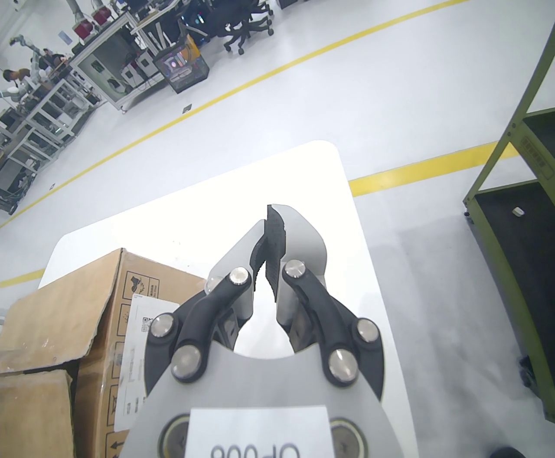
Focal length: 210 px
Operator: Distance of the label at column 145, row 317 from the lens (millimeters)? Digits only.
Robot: 242
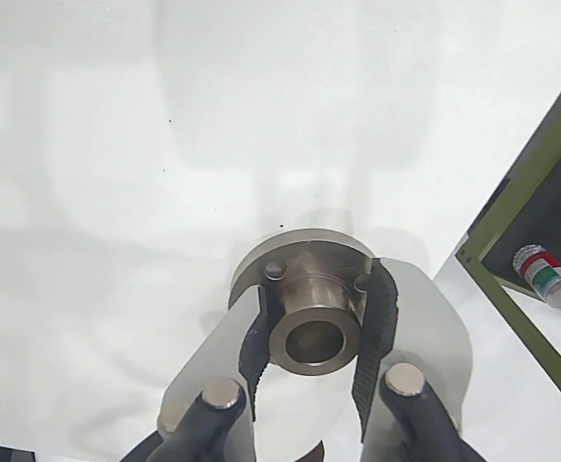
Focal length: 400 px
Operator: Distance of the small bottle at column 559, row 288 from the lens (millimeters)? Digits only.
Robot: 610
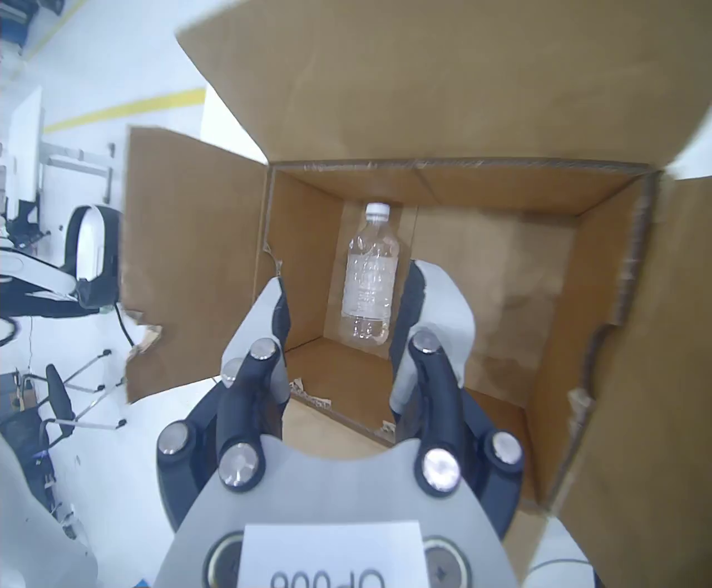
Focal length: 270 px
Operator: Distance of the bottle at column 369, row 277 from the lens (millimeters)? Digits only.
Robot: 341
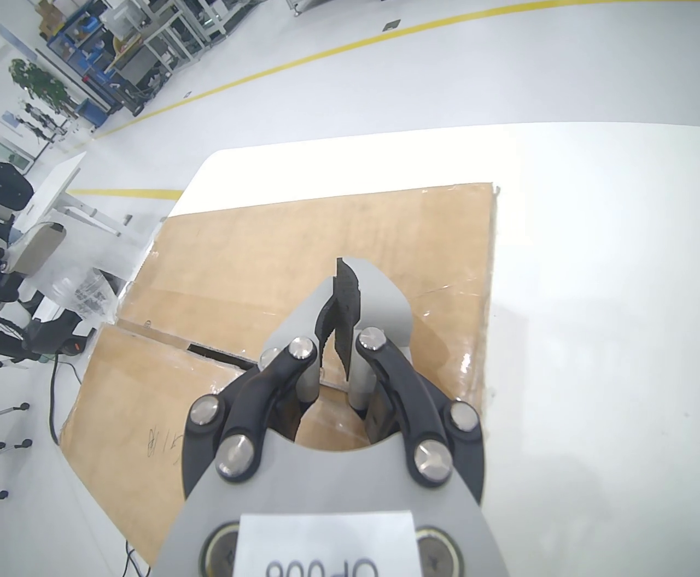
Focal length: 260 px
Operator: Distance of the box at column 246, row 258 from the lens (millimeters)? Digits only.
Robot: 197
